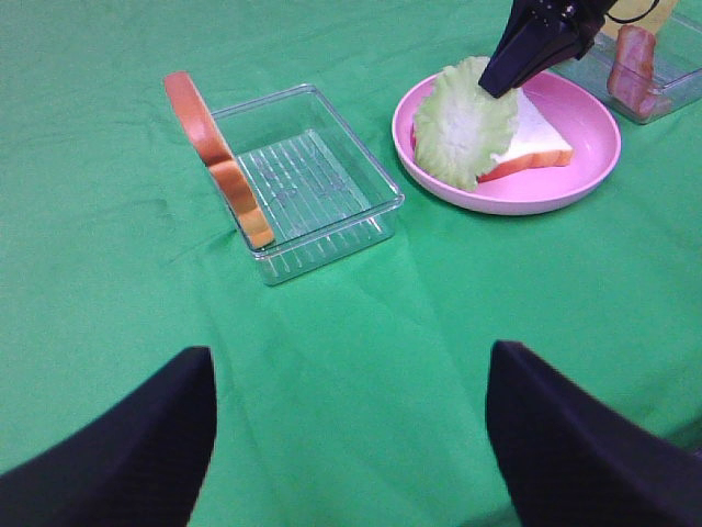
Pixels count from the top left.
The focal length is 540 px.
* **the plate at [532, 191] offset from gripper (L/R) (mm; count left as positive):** -173
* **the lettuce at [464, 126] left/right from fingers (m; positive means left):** -0.108
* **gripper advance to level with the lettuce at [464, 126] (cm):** 38.3
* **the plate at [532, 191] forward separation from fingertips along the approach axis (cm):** 37.5
